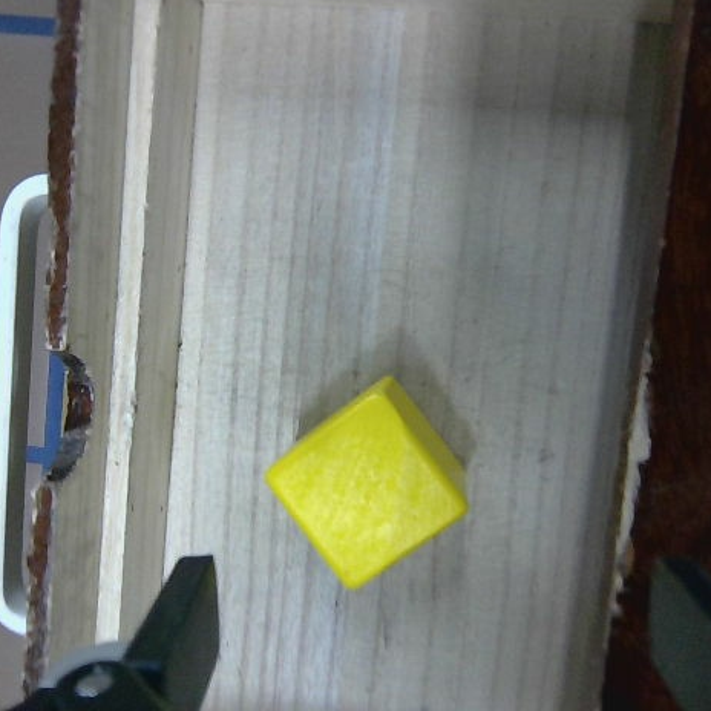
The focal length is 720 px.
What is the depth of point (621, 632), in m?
0.18
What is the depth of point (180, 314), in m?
0.27
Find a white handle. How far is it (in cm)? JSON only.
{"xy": [25, 206], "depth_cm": 23.9}
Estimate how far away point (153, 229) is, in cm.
24.2
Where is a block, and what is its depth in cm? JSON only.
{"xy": [373, 484], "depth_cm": 22.7}
